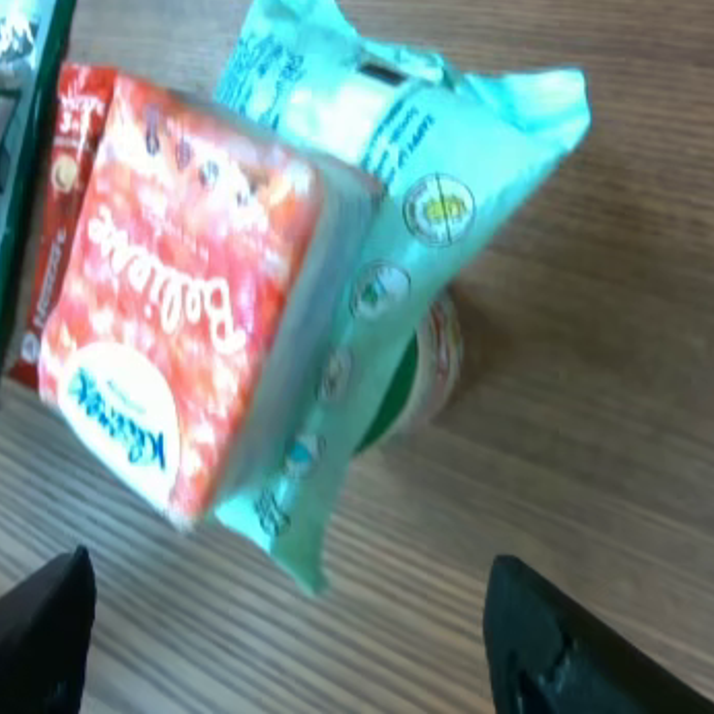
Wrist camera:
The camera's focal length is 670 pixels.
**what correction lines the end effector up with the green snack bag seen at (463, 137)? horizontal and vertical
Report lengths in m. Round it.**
right by 0.03; up by 0.05

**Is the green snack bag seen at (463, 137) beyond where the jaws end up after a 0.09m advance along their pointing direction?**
No

